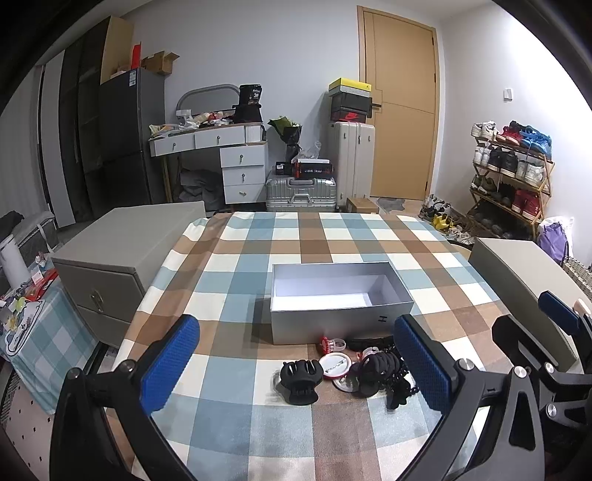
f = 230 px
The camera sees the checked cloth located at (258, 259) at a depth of 45.6 cm.
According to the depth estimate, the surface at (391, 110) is 176.2 cm from the camera.
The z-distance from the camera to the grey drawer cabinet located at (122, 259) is 36.3 cm.
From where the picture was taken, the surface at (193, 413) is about 18.5 cm away.
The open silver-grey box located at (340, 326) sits 27.0 cm from the camera.
